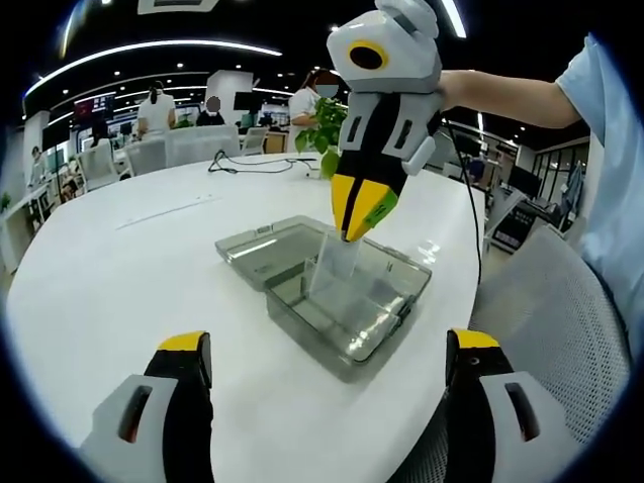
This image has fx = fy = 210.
Which is further off, the surface at (376, 304) or the surface at (501, 258)?
=> It's the surface at (501, 258).
Is it the case that the surface at (417, 266) is closer to the camera than the surface at (475, 203)? Yes or no?
=> yes
what depth is the surface at (475, 149) at
[inches]
=> It's about 154.0 in away.
How far away from the viewer does the surface at (483, 172) sit, in inches?
=> I'd estimate 154.4 in.
what is distance of the surface at (244, 189) to the camera
[inches]
=> Roughly 22.2 in from the viewpoint.
Can you measure the surface at (244, 189) to the surface at (376, 304), in inches?
=> roughly 20.2 in
